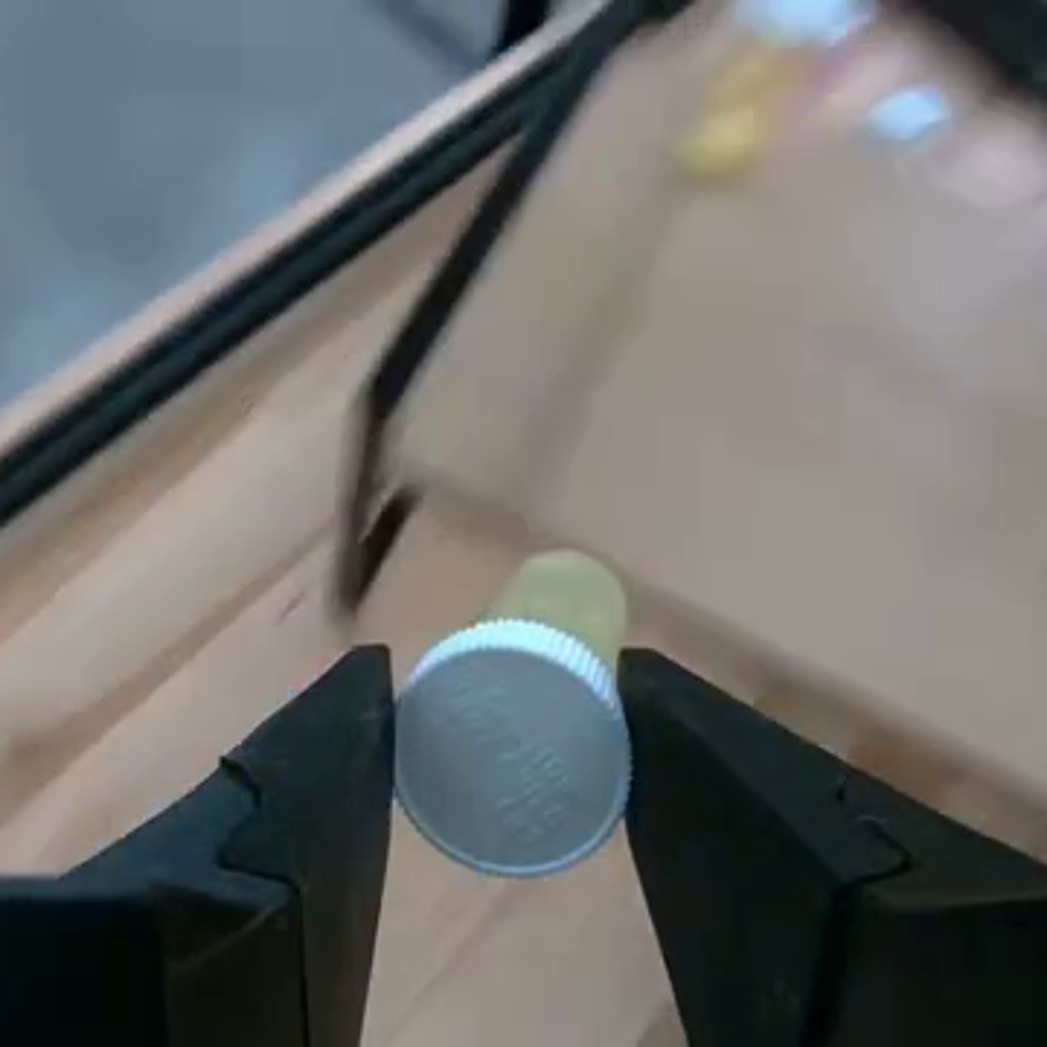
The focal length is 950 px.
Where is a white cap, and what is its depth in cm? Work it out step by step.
Location: (516, 754)
Edge pixels: (513, 620), (513, 873)
Span in the image = 873 - 620 = 253 px
True span ≈ 2.6 cm
Depth = focal length × true span / span in the image = 950 × 2.6 / 253 = 9.8 cm
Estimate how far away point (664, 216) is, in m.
0.305
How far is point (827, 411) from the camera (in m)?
0.284
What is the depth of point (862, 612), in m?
0.261
